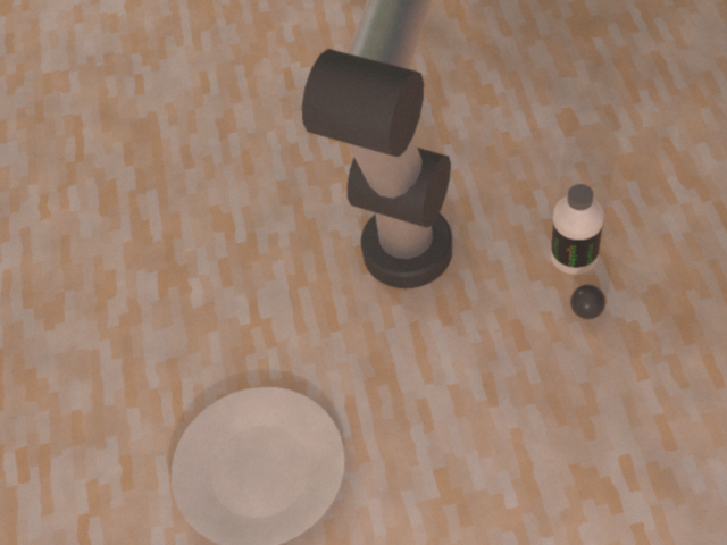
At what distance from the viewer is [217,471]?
1298 millimetres

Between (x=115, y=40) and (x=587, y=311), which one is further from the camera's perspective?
(x=115, y=40)

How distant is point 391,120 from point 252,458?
1.483ft

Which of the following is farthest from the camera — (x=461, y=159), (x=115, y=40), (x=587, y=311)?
(x=115, y=40)

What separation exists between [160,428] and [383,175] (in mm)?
412

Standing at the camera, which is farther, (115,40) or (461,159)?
(115,40)

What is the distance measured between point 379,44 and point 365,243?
1.111 feet

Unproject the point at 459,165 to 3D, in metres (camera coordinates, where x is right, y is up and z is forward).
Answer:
(0.131, 0.146, 1.521)

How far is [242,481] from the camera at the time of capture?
1288 mm

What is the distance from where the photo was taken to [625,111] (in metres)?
1.545

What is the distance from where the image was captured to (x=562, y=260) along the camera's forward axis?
1.390m

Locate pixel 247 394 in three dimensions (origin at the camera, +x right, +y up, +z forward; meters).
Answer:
(-0.139, -0.146, 1.334)

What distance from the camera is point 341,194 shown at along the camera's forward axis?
1513 millimetres

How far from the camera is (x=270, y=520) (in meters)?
1.255

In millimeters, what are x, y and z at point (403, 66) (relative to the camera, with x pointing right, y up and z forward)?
(42, 213, 1155)

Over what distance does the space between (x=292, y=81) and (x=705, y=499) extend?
828 millimetres

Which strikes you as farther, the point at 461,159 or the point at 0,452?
the point at 461,159

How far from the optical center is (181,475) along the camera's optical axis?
1.286 metres

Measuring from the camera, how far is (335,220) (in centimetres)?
148.9

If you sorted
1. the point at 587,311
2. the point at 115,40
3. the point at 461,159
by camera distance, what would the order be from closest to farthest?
the point at 587,311, the point at 461,159, the point at 115,40

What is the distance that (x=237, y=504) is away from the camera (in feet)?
4.176

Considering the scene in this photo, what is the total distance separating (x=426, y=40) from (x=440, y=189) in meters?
0.420

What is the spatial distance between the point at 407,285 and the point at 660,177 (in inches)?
14.71
